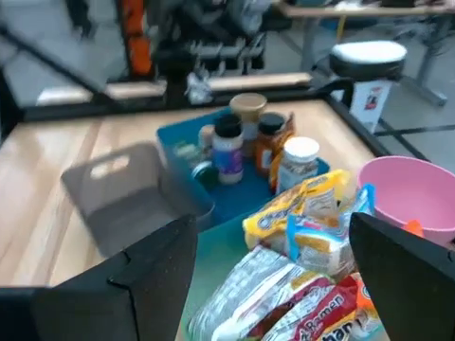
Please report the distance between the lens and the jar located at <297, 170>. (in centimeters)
In this image, the depth of the jar located at <297, 170> is roughly 41.6 centimetres.
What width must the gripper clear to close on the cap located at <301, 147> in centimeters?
The width across the cap located at <301, 147> works out to 4.5 centimetres.
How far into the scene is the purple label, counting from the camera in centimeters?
The purple label lies at roughly 48.4 centimetres from the camera.
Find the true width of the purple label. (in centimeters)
The width across the purple label works out to 4.6 centimetres.
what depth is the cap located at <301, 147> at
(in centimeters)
Seen from the camera, the cap located at <301, 147> lies at a depth of 41.7 centimetres.
